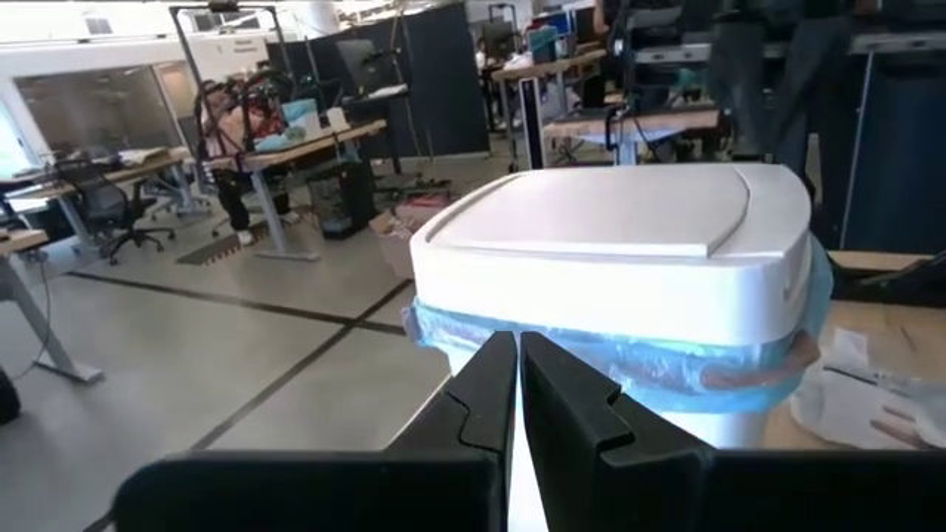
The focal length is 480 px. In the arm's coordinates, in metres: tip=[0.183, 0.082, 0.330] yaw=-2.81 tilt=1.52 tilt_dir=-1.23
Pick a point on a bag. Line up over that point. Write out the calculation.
Bag: pixel (651, 362)
Going straight down, the gripper lands at: (540, 483)
Gap right in the image ≈ 0.058 m
Gap up in the image ≈ 0.091 m
Image right, in the arm's axes = (cos(yaw), sin(yaw)) = (cos(-2.81), sin(-2.81)) = (-0.946, -0.326)
Image up, in the arm's axes = (-sin(yaw), cos(yaw)) = (0.326, -0.946)
Move = gap right × image right + gap up × image up = 0.058 × (-0.946, -0.326) + 0.091 × (0.326, -0.946) = (-0.025, -0.105) m
New position = tip + move = (0.183, 0.082) + (-0.025, -0.105) = (0.158, -0.023) m
Length of the move = √((-0.025)² + (-0.105)²) = 0.108 m
Lined up to begin with (within 0.02 m)? 0.108 ≥ 0.02, so no
